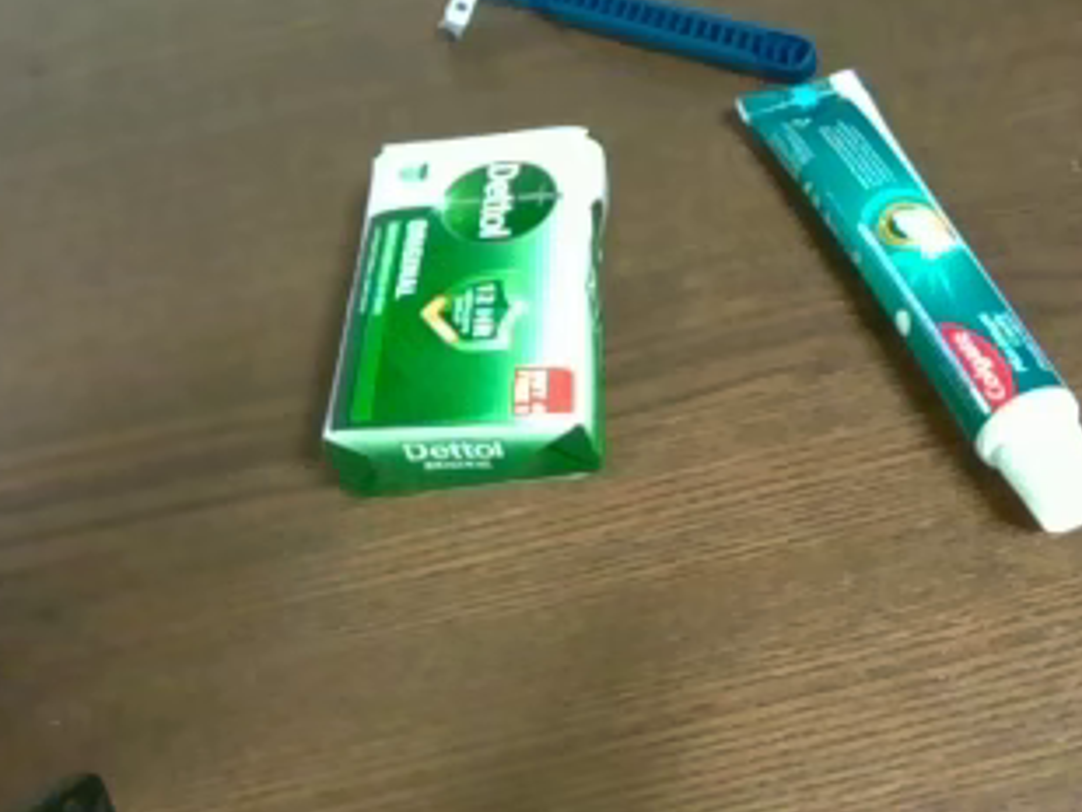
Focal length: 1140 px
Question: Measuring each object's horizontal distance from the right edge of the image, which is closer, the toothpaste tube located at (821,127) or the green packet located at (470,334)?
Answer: the toothpaste tube

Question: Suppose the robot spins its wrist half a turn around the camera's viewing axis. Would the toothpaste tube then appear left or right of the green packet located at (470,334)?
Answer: left

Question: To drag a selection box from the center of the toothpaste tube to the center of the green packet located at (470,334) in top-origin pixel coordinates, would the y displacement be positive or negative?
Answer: positive

